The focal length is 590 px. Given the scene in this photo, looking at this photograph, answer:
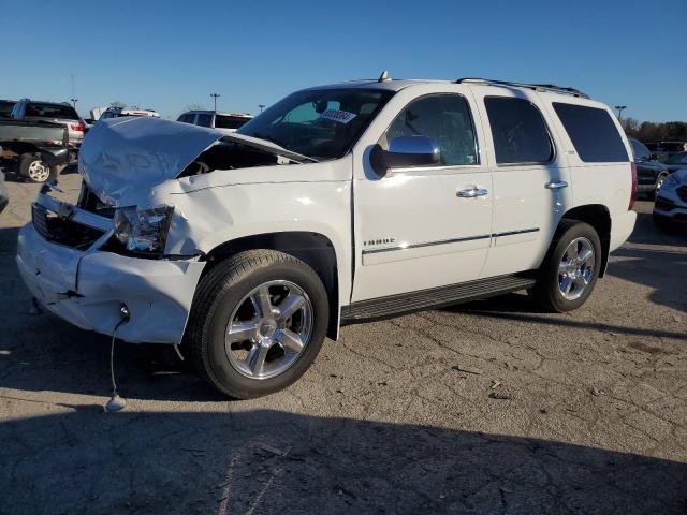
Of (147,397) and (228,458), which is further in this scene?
(147,397)

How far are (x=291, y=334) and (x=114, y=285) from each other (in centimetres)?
106

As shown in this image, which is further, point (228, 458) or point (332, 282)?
point (332, 282)

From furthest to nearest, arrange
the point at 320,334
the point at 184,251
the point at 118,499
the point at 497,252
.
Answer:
the point at 497,252 > the point at 320,334 > the point at 184,251 > the point at 118,499

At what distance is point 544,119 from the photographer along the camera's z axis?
495cm

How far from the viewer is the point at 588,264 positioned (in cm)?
546

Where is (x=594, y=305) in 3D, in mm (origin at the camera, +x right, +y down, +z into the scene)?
(2453, 467, 5758)

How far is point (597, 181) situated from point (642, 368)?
1.78 meters

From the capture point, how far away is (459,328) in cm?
484

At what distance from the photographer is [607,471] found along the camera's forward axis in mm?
2906

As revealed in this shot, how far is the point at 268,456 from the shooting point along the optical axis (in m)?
2.88

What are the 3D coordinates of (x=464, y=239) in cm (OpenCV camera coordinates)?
(87, -13, 425)

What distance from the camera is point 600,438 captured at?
3223 millimetres

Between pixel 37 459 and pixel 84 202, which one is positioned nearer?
pixel 37 459

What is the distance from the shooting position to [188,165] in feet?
10.6

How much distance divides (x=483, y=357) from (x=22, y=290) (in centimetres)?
397

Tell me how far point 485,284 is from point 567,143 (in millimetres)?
1490

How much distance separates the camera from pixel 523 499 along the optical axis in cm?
264

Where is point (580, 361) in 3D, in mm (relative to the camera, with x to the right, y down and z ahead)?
(1732, 758, 4305)

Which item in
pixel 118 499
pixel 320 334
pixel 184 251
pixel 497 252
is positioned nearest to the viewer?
pixel 118 499

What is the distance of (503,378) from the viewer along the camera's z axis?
156 inches

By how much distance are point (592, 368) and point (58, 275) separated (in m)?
3.52

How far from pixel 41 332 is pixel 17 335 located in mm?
149
